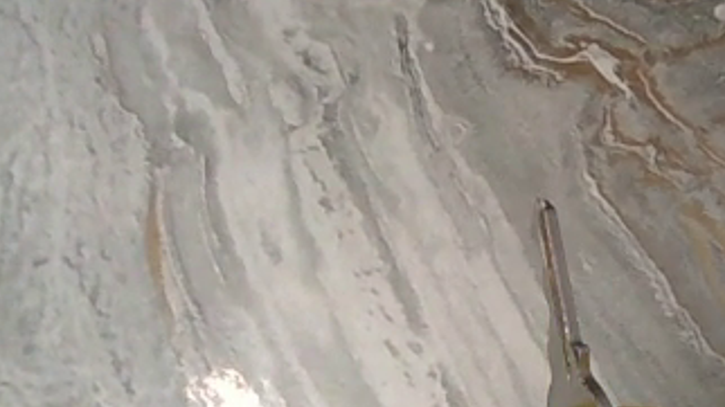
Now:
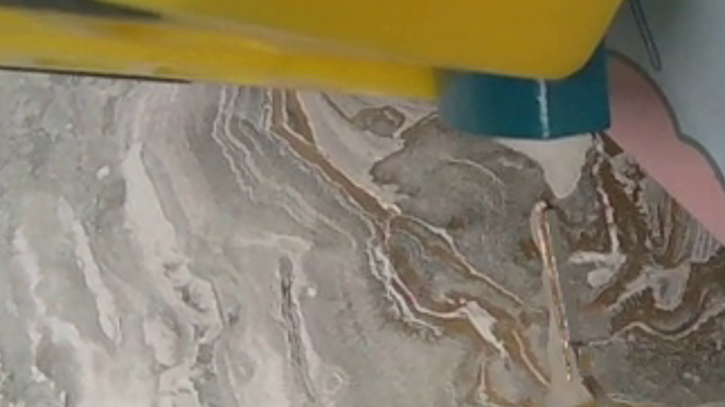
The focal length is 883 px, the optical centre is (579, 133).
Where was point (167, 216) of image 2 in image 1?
out of view
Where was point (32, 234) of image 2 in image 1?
[157, 13]
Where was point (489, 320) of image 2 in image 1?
[612, 61]
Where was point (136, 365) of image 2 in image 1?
[266, 127]
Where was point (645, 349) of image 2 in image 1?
out of view
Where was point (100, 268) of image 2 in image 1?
[223, 39]
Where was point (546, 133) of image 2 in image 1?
moved
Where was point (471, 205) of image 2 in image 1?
out of view
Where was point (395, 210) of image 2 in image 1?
out of view
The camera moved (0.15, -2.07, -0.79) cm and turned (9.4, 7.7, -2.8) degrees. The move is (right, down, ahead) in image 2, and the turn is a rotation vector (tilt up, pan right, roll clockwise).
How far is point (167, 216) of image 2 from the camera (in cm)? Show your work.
Same point in image 1: out of view, so can't triangulate
Estimated depth ≈ 16.8 cm
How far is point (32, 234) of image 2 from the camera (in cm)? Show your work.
Same point in image 1: (157, 13)
Lens distortion: small
Corrected for the turn = (157, 13) rotated by (-9.4, -7.7, 2.8) degrees = (9, 130)
Parallax in y = 130 - 234 = -104 px
Pixels from centre = 130 - 133 = -3 px
Depth = (focal length · move down - pixels from centre · move ahead) / parallax = (883 · (-2.07) - (-3) · (-0.79)) / (-104) = (-1827.81 - 2.37) / (-104) = -1830.18 / (-104) = 17.6 cm
